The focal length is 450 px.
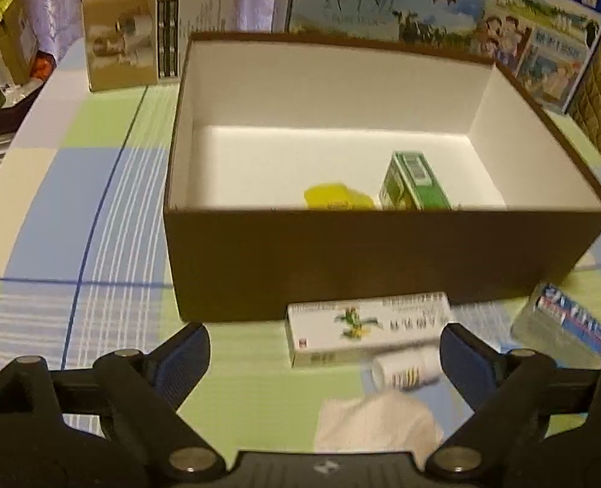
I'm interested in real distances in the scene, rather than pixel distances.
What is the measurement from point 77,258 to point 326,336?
8.63 inches

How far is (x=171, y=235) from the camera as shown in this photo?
0.838 ft

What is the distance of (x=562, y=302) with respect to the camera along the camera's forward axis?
0.339 m

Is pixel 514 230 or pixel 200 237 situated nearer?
pixel 200 237

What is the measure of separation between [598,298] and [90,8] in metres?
0.635

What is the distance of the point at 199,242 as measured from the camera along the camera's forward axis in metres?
0.263

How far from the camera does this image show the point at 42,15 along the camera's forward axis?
124.2 centimetres

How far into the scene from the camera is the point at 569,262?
346 mm

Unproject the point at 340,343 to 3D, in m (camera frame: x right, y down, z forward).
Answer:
(0.027, 0.069, 0.309)

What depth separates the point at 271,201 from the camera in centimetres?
42.4

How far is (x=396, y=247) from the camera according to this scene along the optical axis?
0.291 metres

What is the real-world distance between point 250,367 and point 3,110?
0.907 metres

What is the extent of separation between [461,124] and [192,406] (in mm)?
441

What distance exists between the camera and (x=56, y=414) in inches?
2.72

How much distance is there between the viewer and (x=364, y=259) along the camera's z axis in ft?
0.970

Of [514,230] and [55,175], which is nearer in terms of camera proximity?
[514,230]

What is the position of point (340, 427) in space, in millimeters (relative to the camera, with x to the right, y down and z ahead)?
(24, 114, 262)

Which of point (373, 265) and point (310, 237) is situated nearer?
point (310, 237)

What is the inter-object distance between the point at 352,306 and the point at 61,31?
60.47 inches

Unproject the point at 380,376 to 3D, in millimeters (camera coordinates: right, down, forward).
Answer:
(54, 92, 300)

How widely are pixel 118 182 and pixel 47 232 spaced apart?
8.8 cm

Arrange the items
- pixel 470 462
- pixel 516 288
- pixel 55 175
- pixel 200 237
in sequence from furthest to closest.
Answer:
1. pixel 55 175
2. pixel 516 288
3. pixel 200 237
4. pixel 470 462

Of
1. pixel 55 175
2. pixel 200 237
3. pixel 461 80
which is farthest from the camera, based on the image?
pixel 461 80
